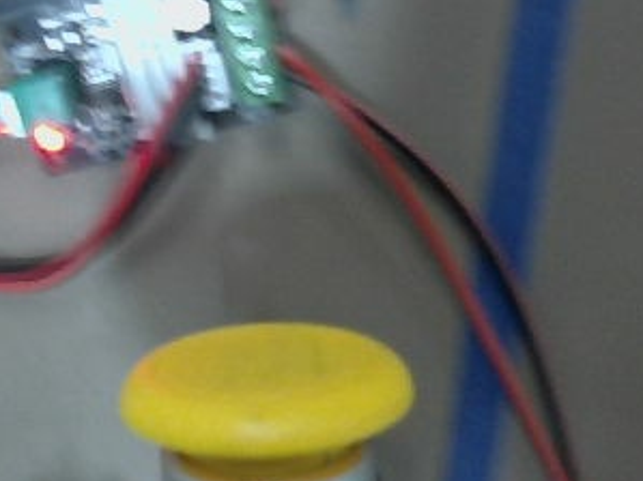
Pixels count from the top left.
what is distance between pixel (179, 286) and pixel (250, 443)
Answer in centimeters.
Approximately 6.8 centimeters.
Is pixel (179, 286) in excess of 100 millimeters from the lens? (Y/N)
Y.
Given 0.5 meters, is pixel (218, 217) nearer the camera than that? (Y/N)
Y.
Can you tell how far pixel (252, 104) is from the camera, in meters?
Approximately 0.180 meters.
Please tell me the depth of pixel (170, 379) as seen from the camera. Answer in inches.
Approximately 5.8 inches.
